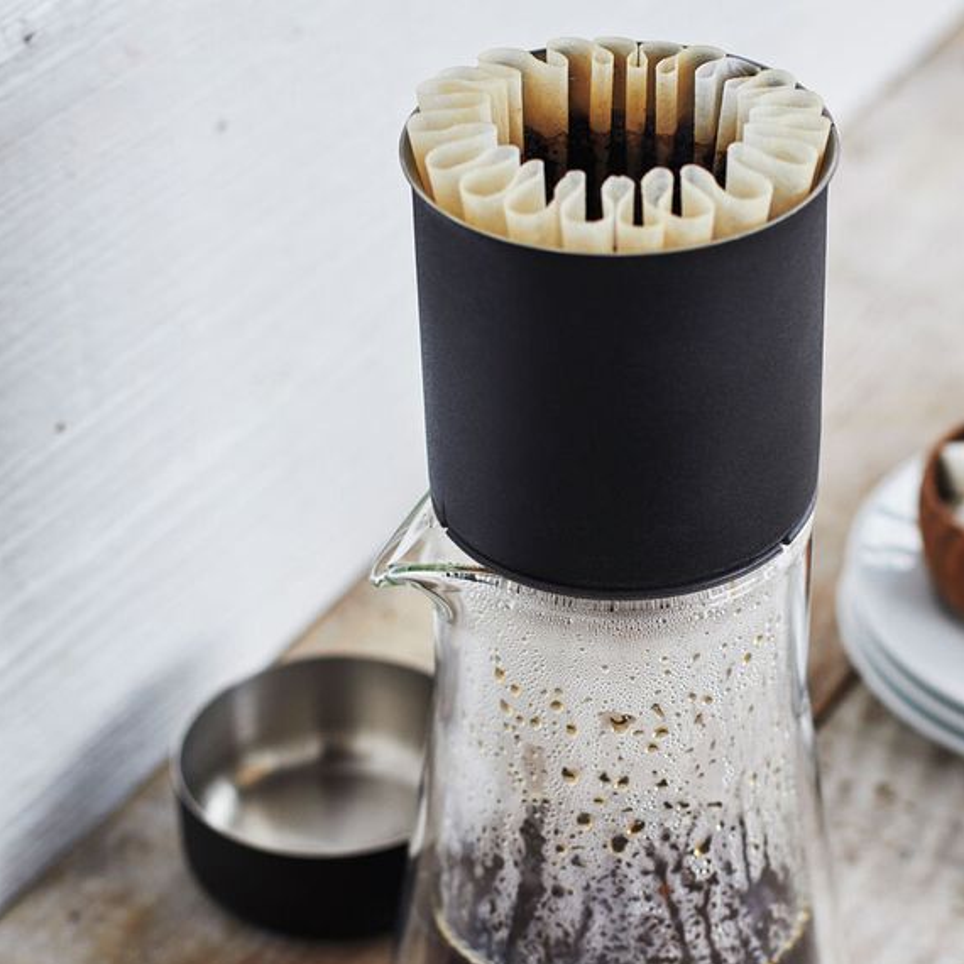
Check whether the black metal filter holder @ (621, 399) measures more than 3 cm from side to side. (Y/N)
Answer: Y
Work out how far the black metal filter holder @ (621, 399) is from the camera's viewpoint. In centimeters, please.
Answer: It's about 64.8 cm away.
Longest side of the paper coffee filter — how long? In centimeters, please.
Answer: Somewhere around 8.9 cm.
